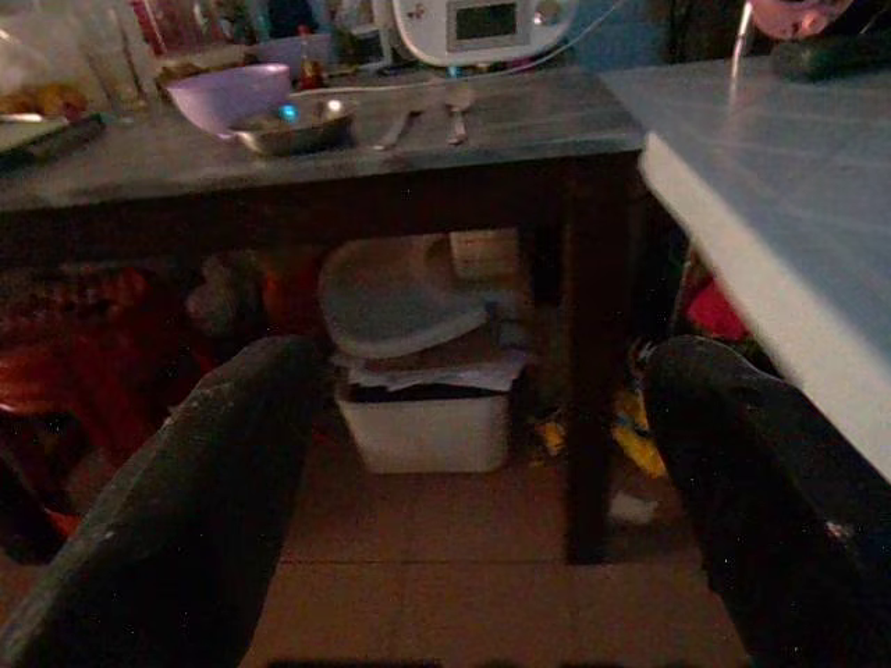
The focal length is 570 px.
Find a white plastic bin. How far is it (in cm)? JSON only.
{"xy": [432, 434], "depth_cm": 96.7}
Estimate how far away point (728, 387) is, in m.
0.077
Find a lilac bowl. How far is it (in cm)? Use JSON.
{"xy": [202, 103], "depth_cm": 57.7}
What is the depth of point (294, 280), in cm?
118.0
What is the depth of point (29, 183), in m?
0.577
